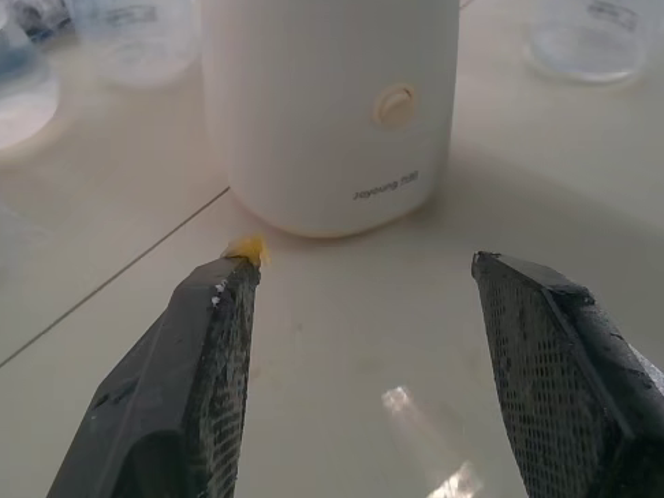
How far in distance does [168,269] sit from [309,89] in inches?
4.93

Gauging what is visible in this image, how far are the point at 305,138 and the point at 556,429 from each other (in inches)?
7.86

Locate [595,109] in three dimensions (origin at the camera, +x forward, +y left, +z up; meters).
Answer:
(0.389, -0.190, 0.101)

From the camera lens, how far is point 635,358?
66mm

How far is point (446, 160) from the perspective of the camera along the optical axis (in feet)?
0.991

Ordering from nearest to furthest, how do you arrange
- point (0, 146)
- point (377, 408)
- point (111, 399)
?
point (111, 399)
point (377, 408)
point (0, 146)

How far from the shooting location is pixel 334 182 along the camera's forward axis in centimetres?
26.8

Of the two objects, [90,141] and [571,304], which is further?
[90,141]

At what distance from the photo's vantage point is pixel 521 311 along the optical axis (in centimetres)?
8.3

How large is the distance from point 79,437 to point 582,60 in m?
0.449

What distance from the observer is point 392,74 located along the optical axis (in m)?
0.237

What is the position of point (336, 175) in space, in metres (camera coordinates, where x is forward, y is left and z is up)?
(0.265, -0.002, 0.037)

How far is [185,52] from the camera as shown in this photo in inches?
16.11

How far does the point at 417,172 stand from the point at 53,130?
26.6 centimetres

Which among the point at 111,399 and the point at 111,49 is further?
the point at 111,49

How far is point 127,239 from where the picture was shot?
0.304m

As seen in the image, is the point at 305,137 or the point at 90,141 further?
the point at 90,141

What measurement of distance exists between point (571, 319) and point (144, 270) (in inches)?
10.01

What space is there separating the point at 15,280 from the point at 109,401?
0.864 ft

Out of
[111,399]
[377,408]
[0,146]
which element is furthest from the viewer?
[0,146]

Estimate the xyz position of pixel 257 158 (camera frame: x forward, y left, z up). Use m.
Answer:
(0.269, 0.038, 0.046)

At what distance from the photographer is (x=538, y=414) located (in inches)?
3.06

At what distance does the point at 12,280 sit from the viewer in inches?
11.14
